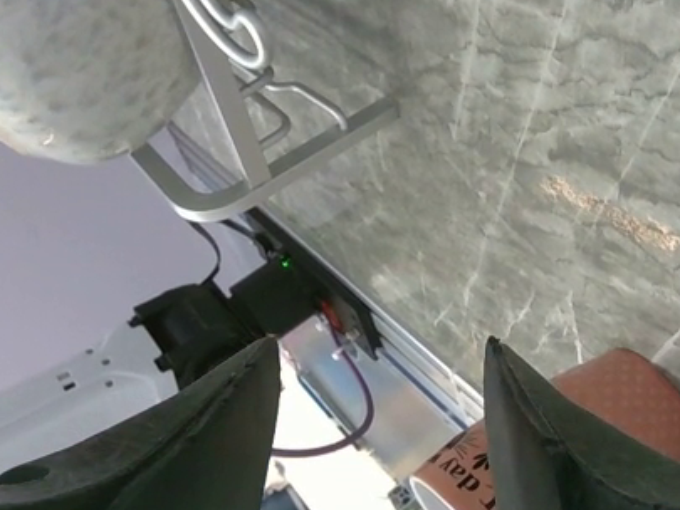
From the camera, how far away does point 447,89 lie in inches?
9.21

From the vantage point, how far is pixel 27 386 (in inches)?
19.36

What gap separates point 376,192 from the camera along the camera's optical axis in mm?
353

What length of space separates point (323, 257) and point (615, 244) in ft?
1.155

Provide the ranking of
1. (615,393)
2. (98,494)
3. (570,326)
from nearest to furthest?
(98,494)
(615,393)
(570,326)

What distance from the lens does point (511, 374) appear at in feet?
0.371

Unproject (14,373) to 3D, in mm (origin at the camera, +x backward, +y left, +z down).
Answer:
(-811, 384, 141)

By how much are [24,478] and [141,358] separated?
45.4 centimetres

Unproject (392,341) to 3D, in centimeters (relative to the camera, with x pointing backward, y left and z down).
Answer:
(-50.6, -4.1, 6.7)

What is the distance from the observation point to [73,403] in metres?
0.486

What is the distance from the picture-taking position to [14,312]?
2.548 ft

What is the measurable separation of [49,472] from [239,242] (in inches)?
31.57

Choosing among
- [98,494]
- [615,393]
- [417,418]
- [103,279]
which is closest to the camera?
[98,494]

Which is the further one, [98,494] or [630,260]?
[630,260]

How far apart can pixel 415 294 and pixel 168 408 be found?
0.301 metres

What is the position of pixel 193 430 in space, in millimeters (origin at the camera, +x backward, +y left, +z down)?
(-93, 20, 24)

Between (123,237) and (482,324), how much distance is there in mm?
580

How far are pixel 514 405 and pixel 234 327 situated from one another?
1.487 ft

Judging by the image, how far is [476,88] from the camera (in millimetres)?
219

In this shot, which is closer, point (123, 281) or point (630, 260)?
point (630, 260)

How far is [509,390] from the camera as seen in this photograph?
107mm

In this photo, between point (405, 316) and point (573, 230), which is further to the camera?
point (405, 316)

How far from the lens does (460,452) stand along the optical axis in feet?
0.701
